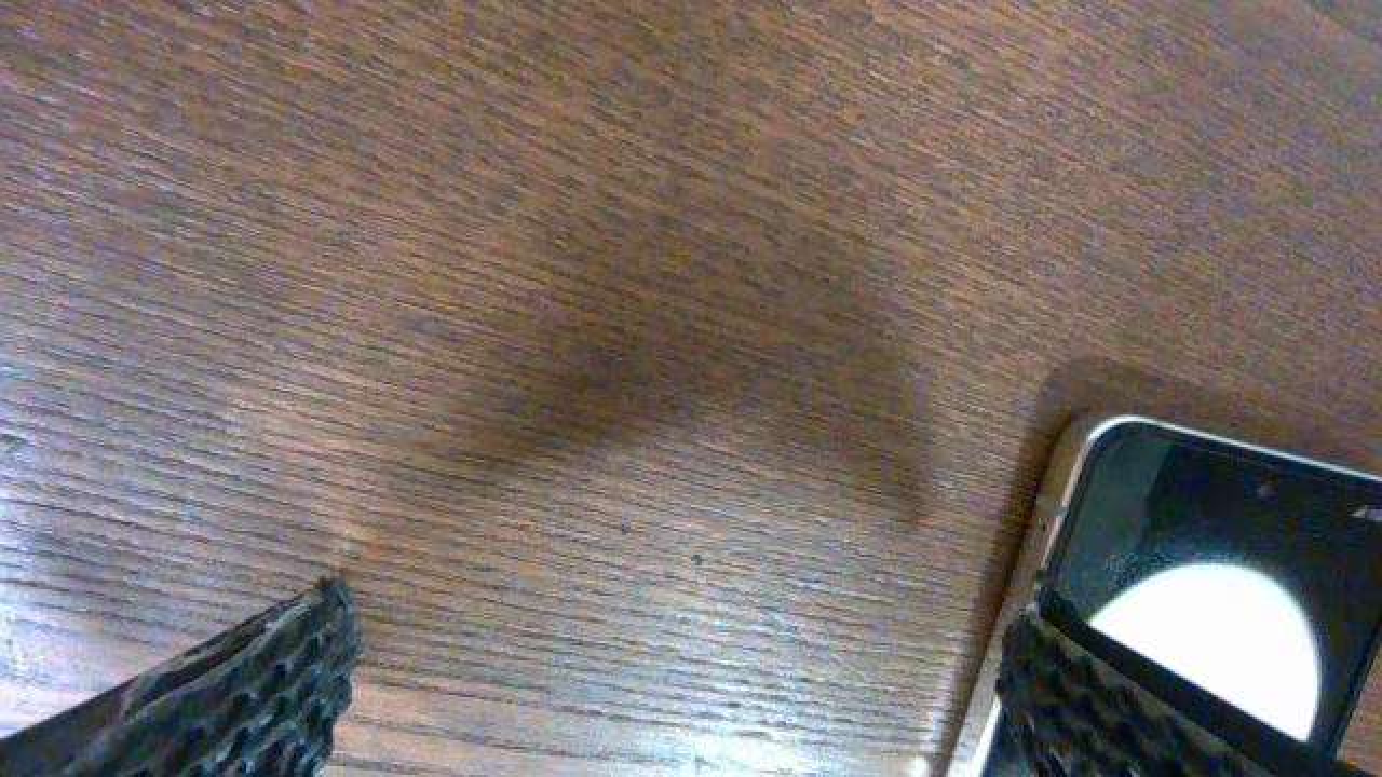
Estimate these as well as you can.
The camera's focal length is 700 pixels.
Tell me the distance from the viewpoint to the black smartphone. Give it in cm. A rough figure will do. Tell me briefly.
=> In this image, the depth of the black smartphone is roughly 12 centimeters.
